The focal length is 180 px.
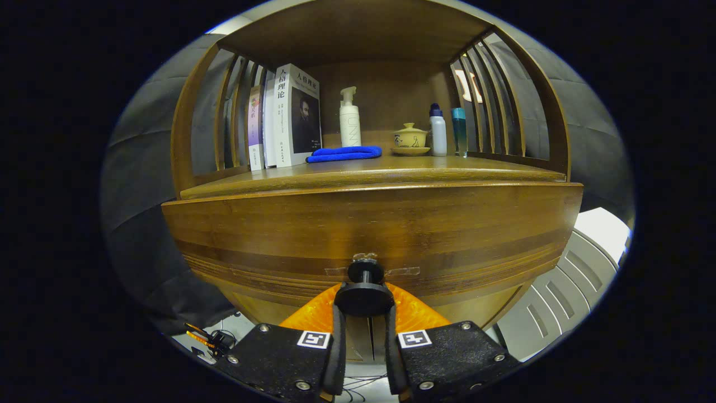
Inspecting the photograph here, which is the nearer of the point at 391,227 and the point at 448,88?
the point at 391,227

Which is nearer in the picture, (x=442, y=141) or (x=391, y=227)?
(x=391, y=227)

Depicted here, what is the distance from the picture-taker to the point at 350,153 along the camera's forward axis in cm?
31.9

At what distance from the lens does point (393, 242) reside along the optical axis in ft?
0.478

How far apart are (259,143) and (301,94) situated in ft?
0.493

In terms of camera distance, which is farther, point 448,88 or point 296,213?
point 448,88

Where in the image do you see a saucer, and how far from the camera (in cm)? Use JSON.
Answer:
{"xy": [411, 151], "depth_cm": 34.0}

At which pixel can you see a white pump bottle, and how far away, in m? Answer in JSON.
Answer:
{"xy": [349, 118], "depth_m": 0.343}

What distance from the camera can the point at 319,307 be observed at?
0.103 m

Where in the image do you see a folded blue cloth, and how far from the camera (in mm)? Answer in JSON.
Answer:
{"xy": [344, 153], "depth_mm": 322}

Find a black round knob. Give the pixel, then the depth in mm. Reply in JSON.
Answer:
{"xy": [363, 298], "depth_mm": 107}

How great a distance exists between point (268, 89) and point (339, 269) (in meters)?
0.409

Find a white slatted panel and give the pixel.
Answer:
(570,280)

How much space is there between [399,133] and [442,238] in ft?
0.925

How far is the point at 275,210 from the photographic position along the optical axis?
0.466 ft

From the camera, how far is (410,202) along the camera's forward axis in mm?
134

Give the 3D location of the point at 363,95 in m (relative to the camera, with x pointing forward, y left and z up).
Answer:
(0.406, -0.001, 0.349)

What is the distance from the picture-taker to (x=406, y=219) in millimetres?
139

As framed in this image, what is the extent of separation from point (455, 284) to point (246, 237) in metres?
0.221

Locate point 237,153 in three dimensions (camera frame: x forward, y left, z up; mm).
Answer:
(292, 256, 130)

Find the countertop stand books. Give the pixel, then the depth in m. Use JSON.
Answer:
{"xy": [291, 117], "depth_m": 0.289}

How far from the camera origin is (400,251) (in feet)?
0.487

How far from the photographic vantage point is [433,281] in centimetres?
16.1
